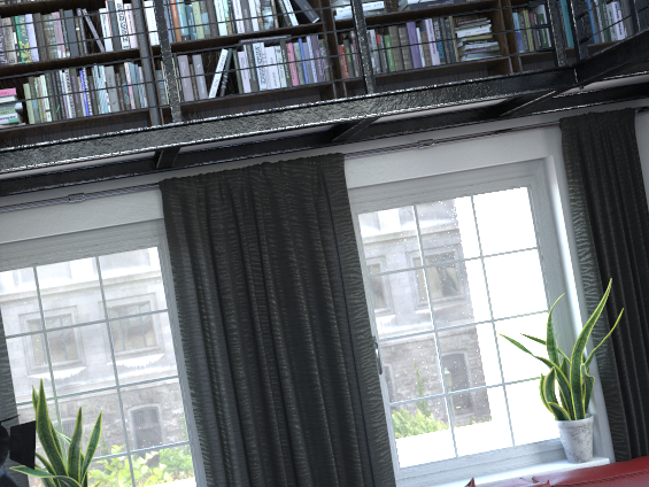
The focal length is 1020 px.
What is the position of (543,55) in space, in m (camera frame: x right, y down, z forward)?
(1.10, -0.95, 5.28)

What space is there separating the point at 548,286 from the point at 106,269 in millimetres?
2348

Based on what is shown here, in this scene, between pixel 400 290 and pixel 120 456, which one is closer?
pixel 120 456

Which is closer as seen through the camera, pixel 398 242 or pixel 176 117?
pixel 176 117

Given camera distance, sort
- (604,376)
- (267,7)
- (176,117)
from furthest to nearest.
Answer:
(604,376) → (267,7) → (176,117)

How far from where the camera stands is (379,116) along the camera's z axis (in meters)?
4.36

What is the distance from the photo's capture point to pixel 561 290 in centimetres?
560

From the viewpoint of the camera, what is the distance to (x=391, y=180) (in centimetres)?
532

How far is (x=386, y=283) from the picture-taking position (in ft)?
17.8

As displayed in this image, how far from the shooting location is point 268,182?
5.07 metres

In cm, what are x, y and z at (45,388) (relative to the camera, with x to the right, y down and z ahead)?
(-141, 74, 504)

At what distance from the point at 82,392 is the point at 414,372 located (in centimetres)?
173

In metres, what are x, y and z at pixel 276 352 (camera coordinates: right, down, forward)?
(-0.24, 0.53, 5.01)

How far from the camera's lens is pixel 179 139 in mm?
4163

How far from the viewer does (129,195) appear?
5022mm

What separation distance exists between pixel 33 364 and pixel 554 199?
113 inches

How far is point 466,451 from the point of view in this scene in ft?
18.0

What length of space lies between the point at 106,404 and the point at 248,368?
76 centimetres

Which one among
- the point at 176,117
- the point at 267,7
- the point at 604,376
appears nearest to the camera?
the point at 176,117

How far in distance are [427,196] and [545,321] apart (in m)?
0.93

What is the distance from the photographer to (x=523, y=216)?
559cm

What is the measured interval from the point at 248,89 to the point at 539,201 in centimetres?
174
